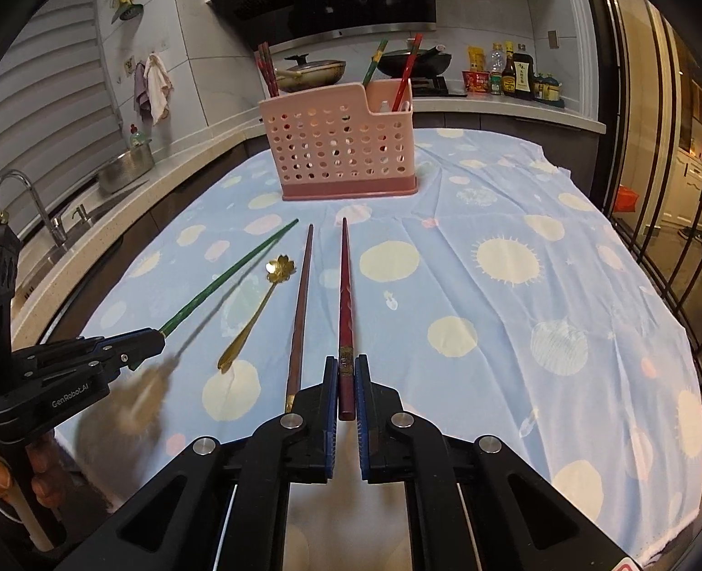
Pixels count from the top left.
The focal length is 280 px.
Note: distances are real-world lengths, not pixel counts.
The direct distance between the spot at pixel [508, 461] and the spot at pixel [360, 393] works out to 0.06 metres.
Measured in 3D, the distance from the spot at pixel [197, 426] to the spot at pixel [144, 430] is 0.05 metres.
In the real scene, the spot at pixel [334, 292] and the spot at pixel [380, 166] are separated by 0.18 metres, point to point.
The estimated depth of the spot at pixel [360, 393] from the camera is 0.10 metres.
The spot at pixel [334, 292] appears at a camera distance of 0.22 metres.
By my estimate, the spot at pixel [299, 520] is 0.10 metres from the camera.
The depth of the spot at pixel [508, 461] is 0.06 metres.
